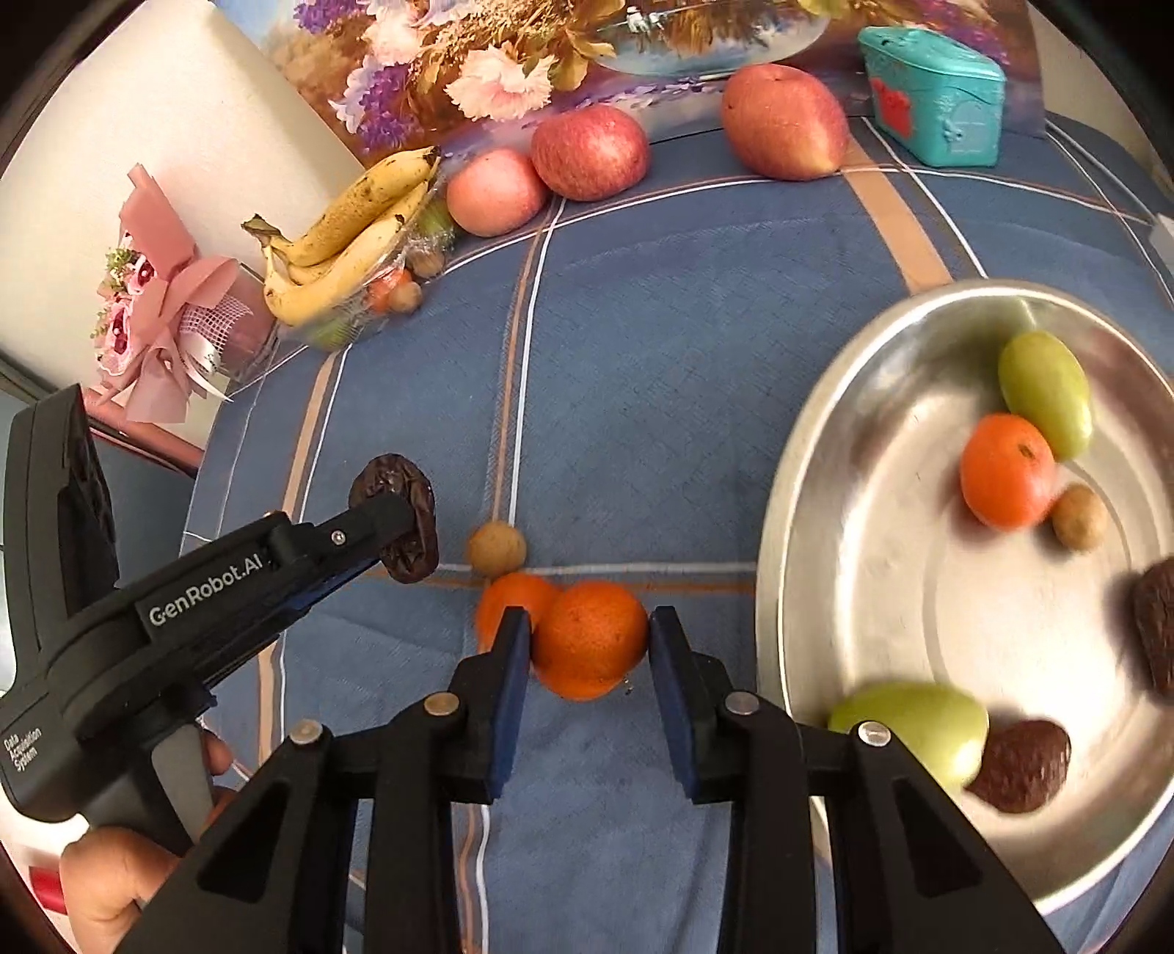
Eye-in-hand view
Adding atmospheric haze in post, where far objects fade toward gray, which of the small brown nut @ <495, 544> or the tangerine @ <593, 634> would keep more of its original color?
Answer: the tangerine
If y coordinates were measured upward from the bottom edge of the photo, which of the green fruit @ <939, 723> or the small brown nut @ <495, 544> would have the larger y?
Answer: the small brown nut
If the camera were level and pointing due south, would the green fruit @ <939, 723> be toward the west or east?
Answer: west
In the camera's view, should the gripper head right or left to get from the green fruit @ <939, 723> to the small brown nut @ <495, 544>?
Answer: left
